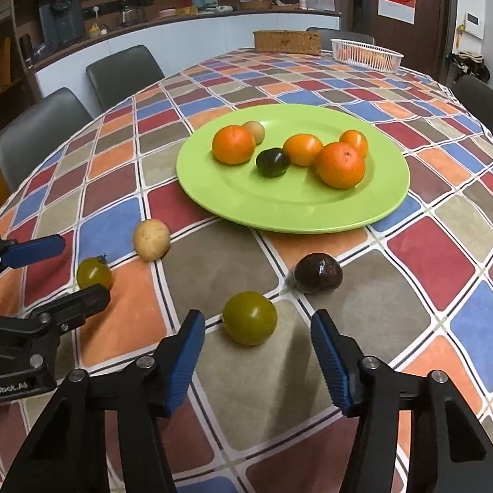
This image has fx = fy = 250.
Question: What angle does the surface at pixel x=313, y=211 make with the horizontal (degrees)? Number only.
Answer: 20

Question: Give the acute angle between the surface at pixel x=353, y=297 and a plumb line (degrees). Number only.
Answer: 90

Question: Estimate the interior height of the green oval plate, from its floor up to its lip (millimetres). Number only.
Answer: 16

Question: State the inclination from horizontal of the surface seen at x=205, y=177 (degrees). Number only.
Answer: 18

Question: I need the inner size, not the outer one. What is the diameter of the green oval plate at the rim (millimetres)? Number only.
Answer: 198

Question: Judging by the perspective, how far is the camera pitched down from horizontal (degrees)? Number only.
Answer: 52

